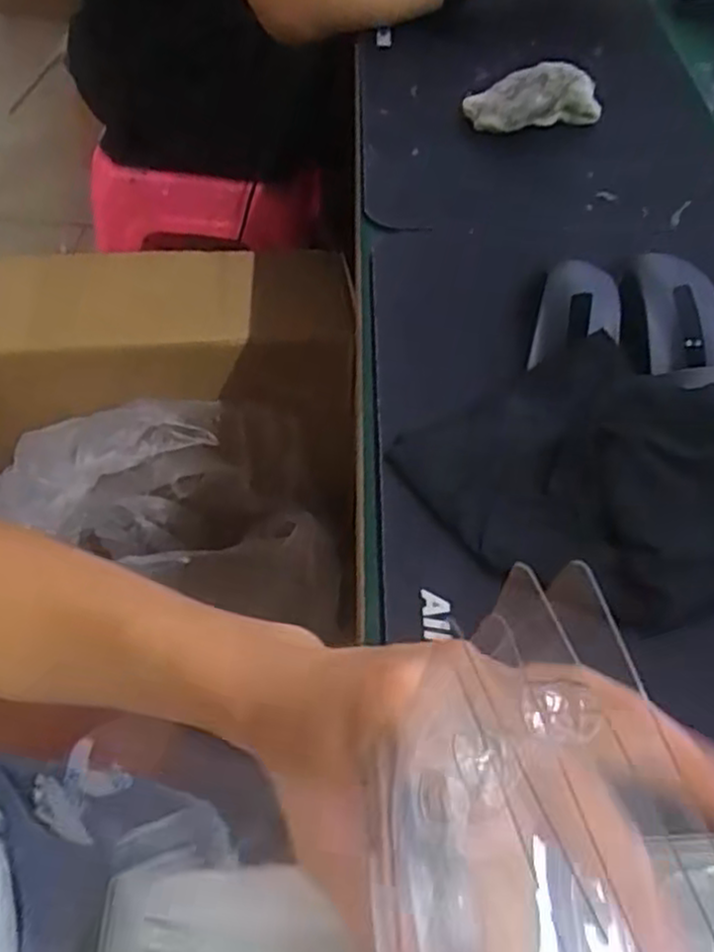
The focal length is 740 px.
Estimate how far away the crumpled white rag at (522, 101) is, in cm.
60.3
